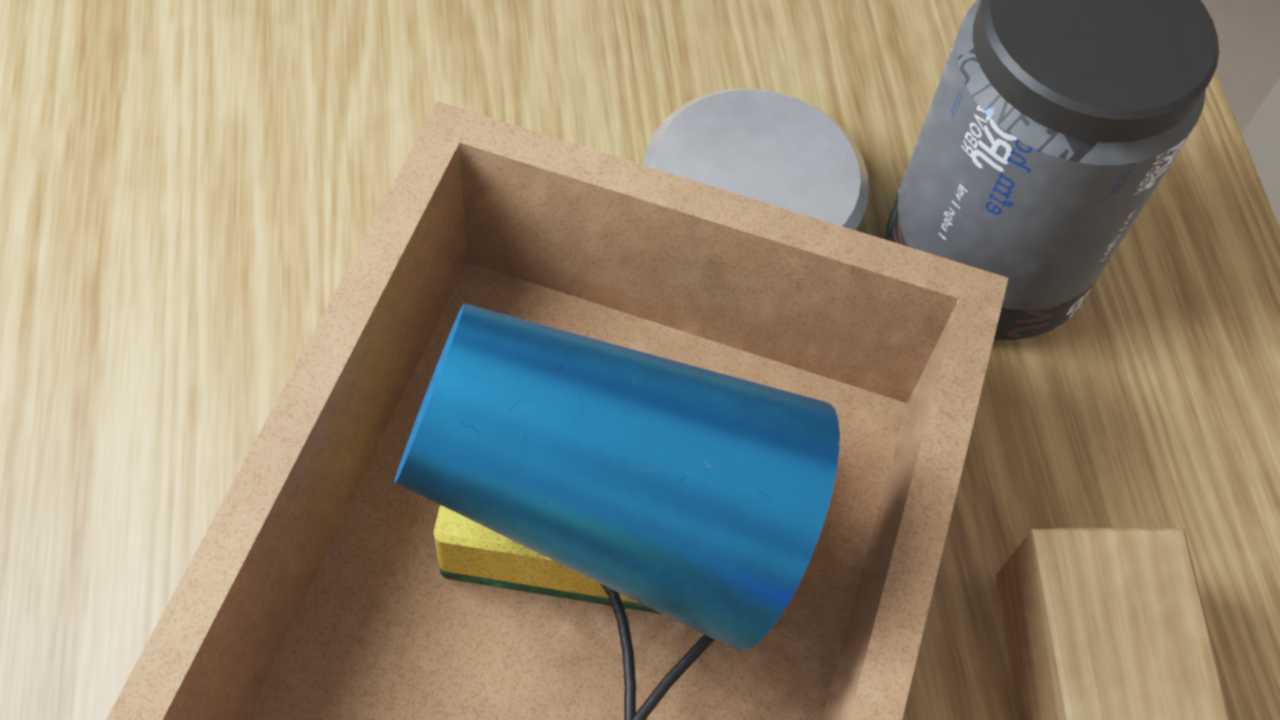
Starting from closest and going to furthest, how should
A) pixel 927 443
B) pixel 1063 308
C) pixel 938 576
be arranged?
pixel 927 443
pixel 938 576
pixel 1063 308

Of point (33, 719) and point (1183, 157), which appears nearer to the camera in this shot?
point (33, 719)

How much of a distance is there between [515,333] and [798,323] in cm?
14.6

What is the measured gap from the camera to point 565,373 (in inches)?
14.89

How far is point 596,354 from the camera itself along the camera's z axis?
387mm

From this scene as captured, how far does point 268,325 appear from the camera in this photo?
0.521m

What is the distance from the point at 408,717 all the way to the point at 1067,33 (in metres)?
0.298

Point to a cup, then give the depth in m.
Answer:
[629,468], 0.373 m

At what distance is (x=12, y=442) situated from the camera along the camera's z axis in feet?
1.611

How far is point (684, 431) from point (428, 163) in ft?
0.489

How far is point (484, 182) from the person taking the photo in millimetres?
489

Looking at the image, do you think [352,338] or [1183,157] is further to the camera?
[1183,157]

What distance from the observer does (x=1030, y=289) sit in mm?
502

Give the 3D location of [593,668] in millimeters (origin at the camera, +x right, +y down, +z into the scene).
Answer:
(-15, 100, 462)

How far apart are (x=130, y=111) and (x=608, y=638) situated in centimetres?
28.8

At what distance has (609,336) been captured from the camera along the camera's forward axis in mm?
525

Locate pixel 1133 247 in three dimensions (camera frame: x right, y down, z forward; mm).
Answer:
(197, -45, 566)

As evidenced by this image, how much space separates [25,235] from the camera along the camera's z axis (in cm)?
53.3
